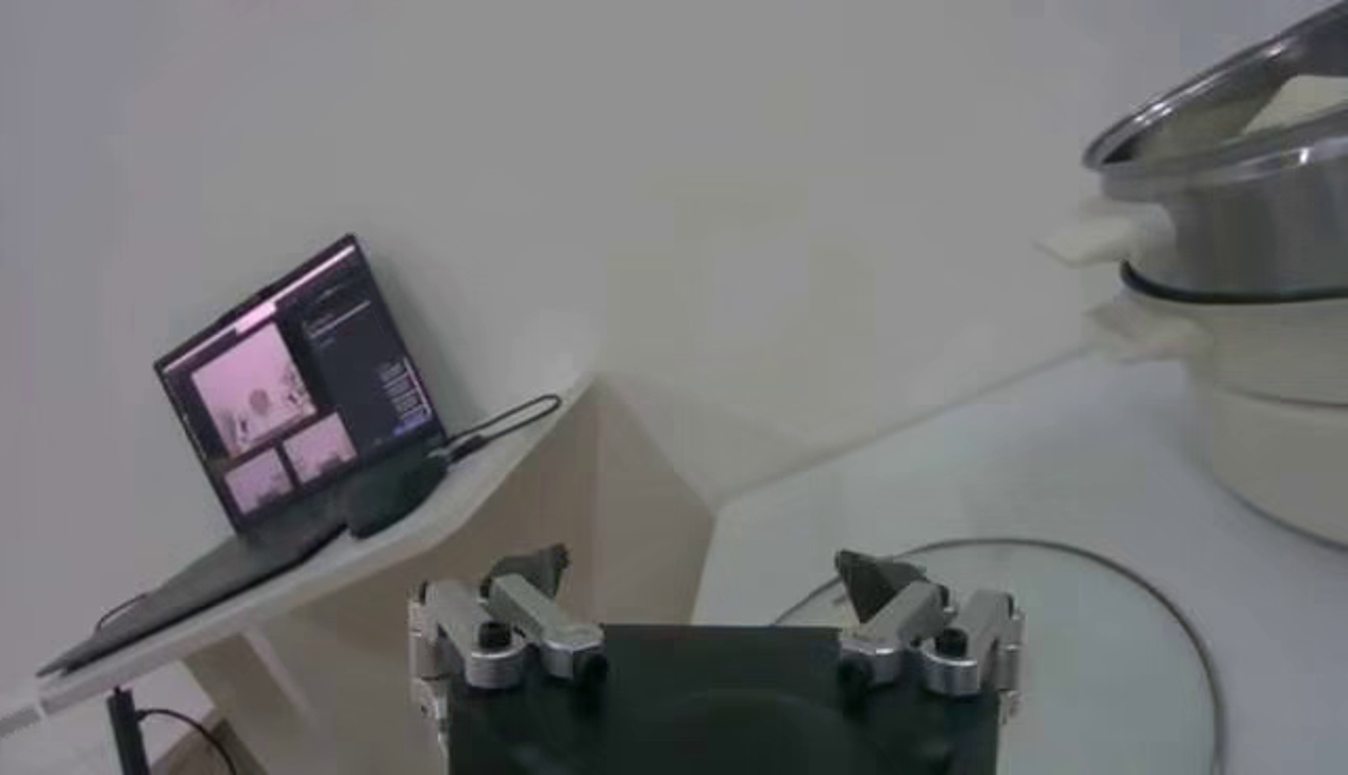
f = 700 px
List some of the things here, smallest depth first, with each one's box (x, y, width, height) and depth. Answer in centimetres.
white electric steamer pot: [1043, 4, 305, 541], 30.0 cm
round plate with grey rim: [777, 539, 447, 236], 35.1 cm
black laptop: [38, 236, 406, 438], 83.5 cm

